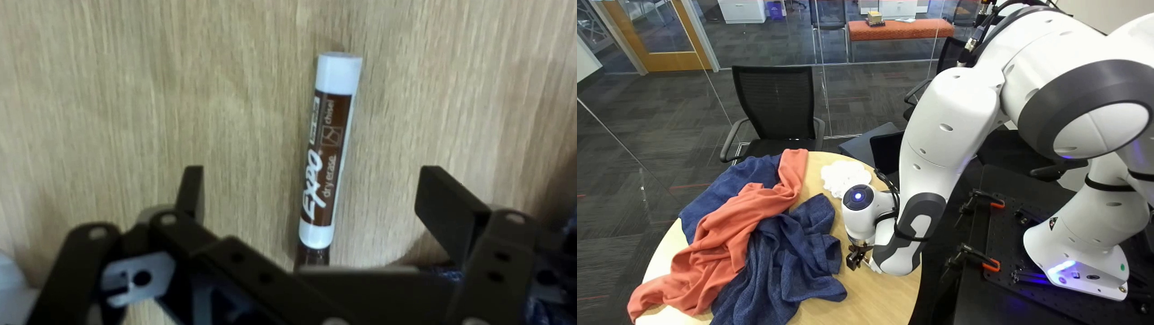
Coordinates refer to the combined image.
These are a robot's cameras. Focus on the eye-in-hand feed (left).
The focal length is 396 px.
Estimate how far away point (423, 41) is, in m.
0.17
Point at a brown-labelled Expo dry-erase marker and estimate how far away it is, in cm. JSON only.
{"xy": [330, 155], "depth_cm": 16.7}
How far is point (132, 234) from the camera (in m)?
0.12
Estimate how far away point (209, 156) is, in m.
0.19
